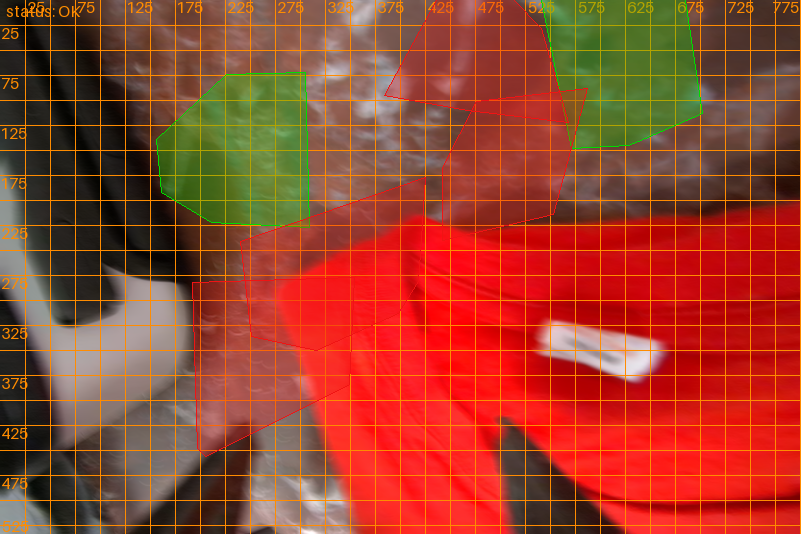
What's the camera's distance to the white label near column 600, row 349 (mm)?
98
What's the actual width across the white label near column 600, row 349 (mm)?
12
